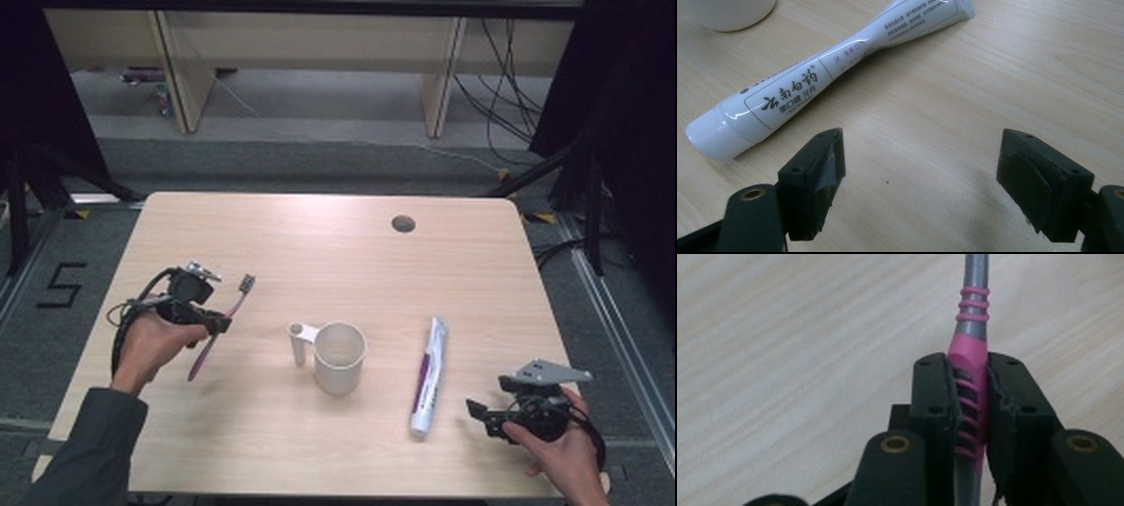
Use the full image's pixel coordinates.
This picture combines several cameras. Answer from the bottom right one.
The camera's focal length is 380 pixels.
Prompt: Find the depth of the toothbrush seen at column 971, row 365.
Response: 10.1 centimetres or so.

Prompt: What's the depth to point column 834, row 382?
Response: Estimated at 18.0 centimetres.

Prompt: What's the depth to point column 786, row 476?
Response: Roughly 17.2 centimetres.

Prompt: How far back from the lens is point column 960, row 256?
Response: 19.0 centimetres from the camera.

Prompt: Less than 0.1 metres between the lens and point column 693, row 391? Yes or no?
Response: No

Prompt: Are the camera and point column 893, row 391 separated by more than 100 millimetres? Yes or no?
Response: Yes

